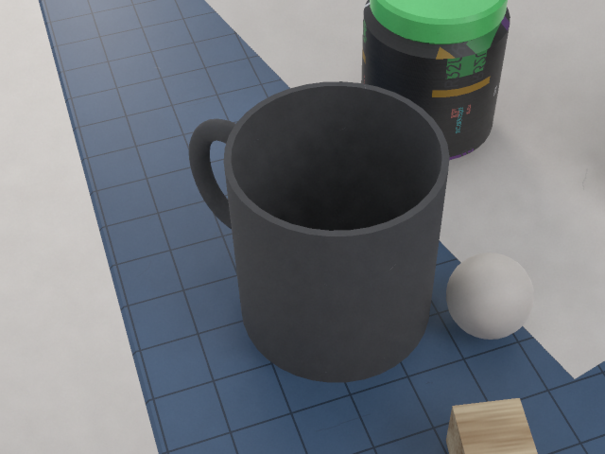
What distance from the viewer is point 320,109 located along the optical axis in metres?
0.41

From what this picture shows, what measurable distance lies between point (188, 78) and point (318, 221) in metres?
0.16

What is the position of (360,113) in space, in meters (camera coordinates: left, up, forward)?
(-0.026, 0.051, 0.413)

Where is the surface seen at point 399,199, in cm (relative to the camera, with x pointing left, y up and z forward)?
(-4.6, 1.3, 43.7)

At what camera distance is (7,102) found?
1629 millimetres

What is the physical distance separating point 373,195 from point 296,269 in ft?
0.32

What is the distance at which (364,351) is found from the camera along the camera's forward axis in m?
0.40

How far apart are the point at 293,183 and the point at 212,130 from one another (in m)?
0.05

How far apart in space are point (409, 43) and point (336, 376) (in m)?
0.17

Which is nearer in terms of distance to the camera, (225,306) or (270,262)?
(270,262)

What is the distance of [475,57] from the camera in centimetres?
45.6

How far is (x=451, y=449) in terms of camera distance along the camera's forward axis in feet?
1.27

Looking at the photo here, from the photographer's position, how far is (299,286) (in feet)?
1.22

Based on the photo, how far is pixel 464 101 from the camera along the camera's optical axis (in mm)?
476

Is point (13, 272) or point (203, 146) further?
point (13, 272)

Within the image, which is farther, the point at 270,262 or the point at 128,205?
the point at 128,205

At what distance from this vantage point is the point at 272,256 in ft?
1.20
